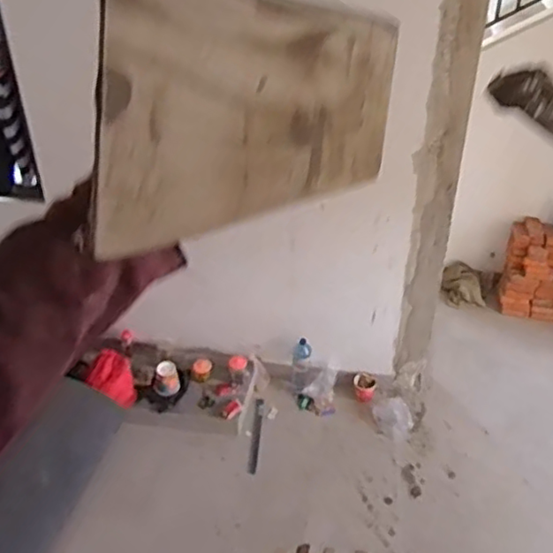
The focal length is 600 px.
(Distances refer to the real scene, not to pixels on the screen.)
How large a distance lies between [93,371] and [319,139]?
266.3 centimetres

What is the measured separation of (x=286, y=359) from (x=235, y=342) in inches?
9.86

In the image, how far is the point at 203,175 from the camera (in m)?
0.215

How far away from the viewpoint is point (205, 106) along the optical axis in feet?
0.667

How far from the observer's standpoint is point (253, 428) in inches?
111.66

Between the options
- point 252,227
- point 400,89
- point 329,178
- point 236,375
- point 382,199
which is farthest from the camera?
point 236,375

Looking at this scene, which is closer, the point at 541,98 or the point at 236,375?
the point at 541,98

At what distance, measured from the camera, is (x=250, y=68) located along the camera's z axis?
0.225 m

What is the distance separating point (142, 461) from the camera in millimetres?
2641

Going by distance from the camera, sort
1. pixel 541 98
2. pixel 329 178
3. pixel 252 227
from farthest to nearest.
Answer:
pixel 252 227 > pixel 329 178 > pixel 541 98

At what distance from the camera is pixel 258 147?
247mm

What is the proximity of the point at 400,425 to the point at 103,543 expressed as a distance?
121.9 centimetres

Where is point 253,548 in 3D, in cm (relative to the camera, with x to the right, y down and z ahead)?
(-6.3, 96.6, 239.9)

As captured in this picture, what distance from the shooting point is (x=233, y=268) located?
2745mm

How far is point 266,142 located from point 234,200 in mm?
32

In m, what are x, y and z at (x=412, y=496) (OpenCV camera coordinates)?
(0.569, 0.882, 2.544)

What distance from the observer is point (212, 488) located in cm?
259.0

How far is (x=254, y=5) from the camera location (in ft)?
0.702

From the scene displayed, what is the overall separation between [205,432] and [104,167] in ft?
8.763

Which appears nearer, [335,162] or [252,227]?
[335,162]

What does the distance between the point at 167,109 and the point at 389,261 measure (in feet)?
7.807

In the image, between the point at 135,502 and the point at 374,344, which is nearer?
the point at 135,502

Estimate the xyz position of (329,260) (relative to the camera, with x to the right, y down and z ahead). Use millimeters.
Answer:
(235, -81, 2621)
